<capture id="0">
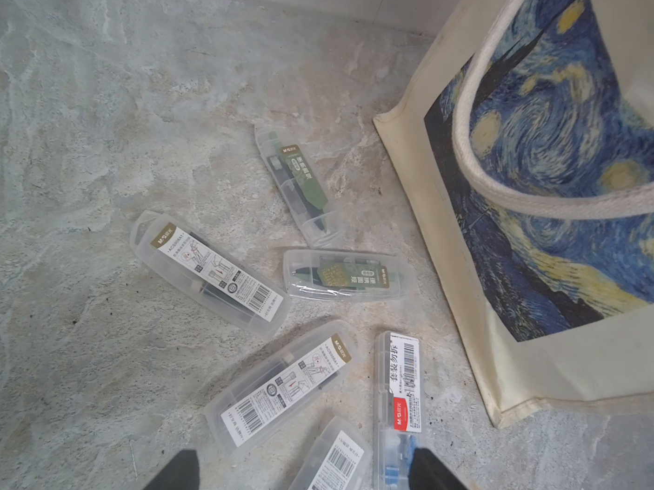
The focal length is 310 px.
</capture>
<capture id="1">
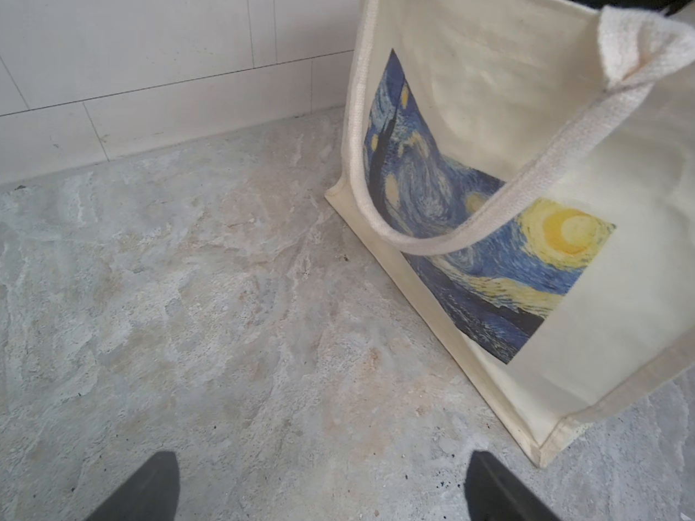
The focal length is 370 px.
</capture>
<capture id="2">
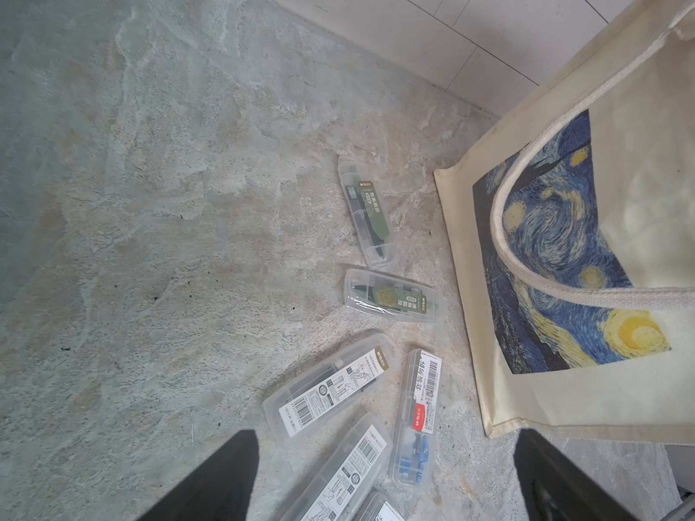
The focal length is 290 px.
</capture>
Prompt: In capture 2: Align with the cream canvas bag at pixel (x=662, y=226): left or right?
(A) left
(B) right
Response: (B) right

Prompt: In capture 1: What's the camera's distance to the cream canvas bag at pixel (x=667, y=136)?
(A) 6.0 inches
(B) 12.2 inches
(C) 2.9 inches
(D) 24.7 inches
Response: (A) 6.0 inches

